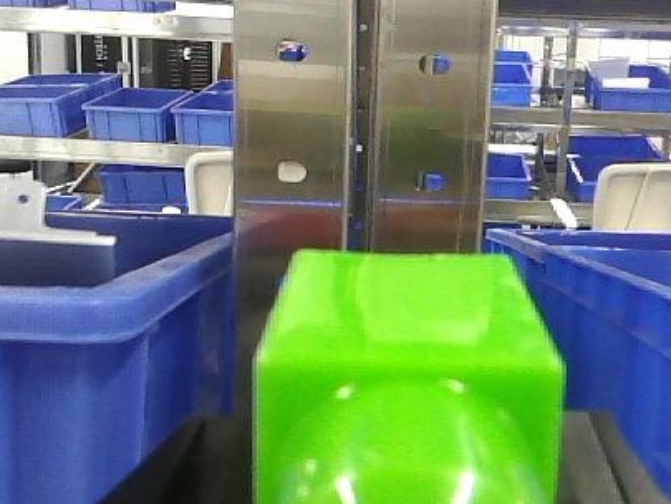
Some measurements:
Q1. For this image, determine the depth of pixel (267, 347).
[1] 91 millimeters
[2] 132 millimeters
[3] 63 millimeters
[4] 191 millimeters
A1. [1] 91 millimeters

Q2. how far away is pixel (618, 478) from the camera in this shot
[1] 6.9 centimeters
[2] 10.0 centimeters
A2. [2] 10.0 centimeters

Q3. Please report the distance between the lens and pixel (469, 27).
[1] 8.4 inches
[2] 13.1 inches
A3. [2] 13.1 inches

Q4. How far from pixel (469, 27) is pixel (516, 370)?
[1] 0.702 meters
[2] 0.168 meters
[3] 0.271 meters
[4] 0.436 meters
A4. [3] 0.271 meters

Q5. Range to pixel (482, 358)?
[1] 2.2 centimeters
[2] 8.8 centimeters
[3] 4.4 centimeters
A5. [2] 8.8 centimeters

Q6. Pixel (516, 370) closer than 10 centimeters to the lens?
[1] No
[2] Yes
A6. [2] Yes

